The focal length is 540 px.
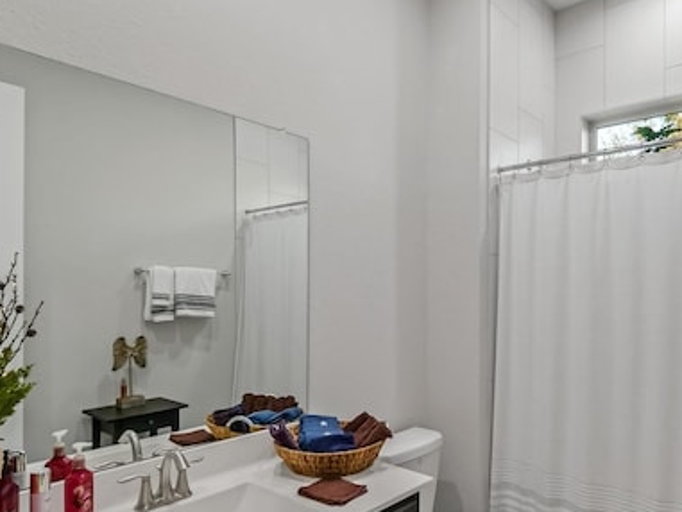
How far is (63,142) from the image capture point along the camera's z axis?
1.50 m

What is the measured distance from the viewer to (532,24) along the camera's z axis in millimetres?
2836

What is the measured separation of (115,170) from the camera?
1585 millimetres

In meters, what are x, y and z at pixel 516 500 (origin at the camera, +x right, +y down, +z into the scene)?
(0.79, 1.11, 2.29)

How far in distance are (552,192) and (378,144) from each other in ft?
2.60

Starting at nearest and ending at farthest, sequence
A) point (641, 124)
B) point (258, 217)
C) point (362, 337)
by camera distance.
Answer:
point (258, 217)
point (362, 337)
point (641, 124)

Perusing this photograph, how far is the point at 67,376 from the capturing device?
1.45 meters

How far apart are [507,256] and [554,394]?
65 centimetres

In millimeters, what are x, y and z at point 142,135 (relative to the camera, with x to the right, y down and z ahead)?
(-554, -337, 1651)

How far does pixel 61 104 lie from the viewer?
4.93ft

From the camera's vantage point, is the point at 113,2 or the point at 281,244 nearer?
the point at 113,2

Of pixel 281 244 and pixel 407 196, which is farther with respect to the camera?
pixel 407 196

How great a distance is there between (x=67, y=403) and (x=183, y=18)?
1.16m

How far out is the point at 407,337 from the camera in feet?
7.99

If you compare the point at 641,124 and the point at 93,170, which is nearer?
the point at 93,170

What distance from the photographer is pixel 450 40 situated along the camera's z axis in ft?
8.46

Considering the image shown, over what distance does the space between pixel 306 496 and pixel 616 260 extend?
1.52 m

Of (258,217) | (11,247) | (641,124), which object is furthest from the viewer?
(641,124)

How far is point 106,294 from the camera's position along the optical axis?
1536 millimetres

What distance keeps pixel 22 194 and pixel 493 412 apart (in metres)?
1.97

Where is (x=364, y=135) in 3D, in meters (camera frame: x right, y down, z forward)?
(0.11, -0.50, 2.31)

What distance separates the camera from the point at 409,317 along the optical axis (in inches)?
96.8

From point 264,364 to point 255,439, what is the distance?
0.82 feet
